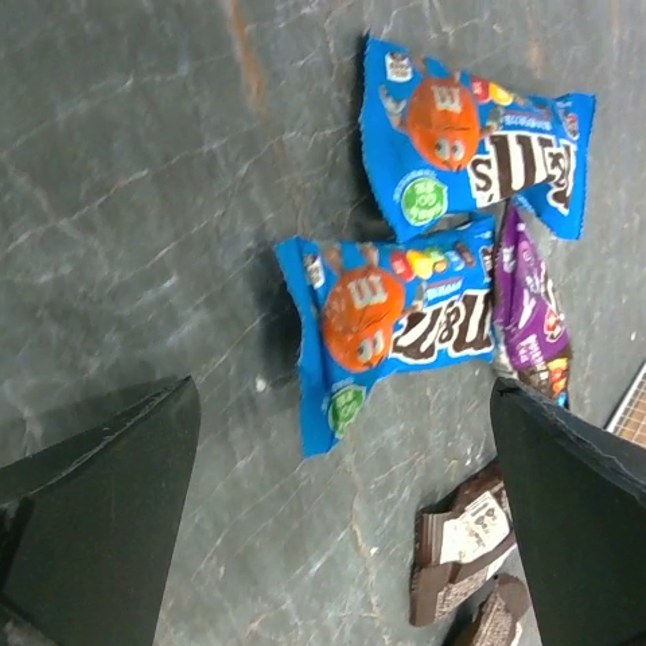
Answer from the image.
Which side would I find the blue packet located at 469,144 on relative to my fingers, left or right?
a: right b: left
a
How far to go forward till I'm level with the blue packet located at 469,144?
a: 9.6 cm b: 6.7 cm
a
